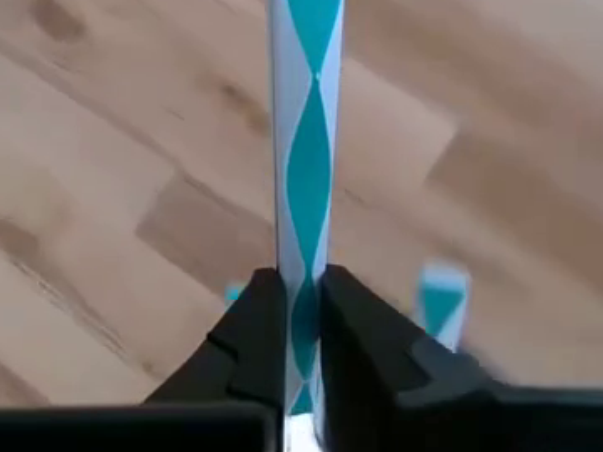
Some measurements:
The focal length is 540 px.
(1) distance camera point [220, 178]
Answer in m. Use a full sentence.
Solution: Relative to the camera, point [220, 178] sits at a depth of 0.263 m.
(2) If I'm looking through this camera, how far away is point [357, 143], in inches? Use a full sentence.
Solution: Point [357, 143] appears at a camera distance of 10.4 in.
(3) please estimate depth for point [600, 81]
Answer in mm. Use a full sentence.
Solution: The camera sees point [600, 81] at a depth of 267 mm.
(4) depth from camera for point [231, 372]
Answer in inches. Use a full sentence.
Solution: Relative to the camera, point [231, 372] sits at a depth of 2.5 in.
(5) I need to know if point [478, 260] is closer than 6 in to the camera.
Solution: No
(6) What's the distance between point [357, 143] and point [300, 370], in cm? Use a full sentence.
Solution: The Euclidean distance from point [357, 143] to point [300, 370] measures 18.3 cm.
